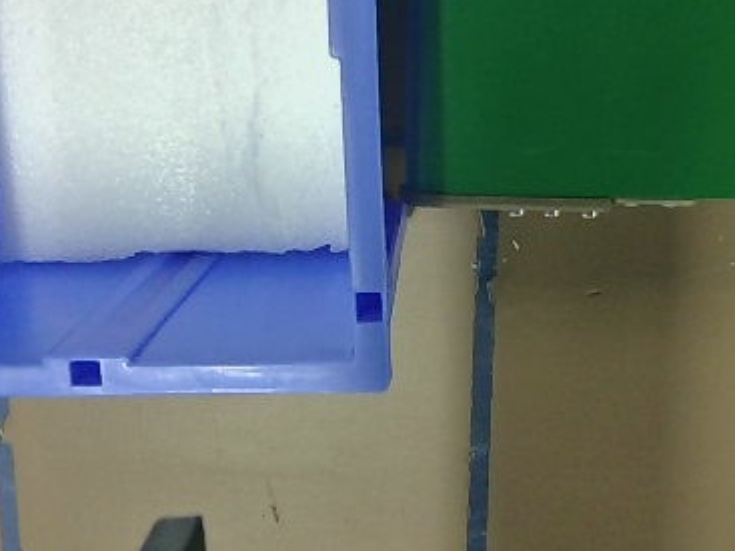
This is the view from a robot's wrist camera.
The camera is separated from the surface at 511,69 by thirteen inches.
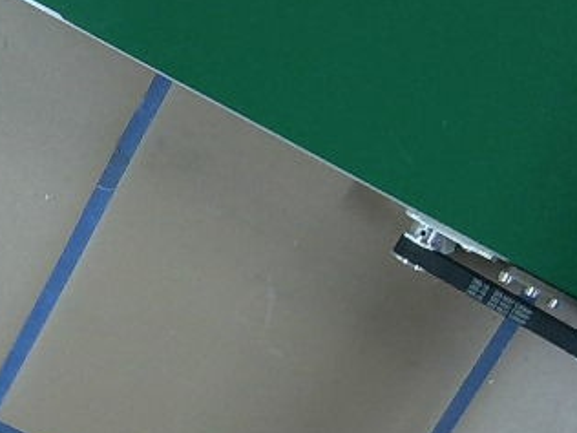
The camera is separated from the surface at 391,212 by nineteen inches.
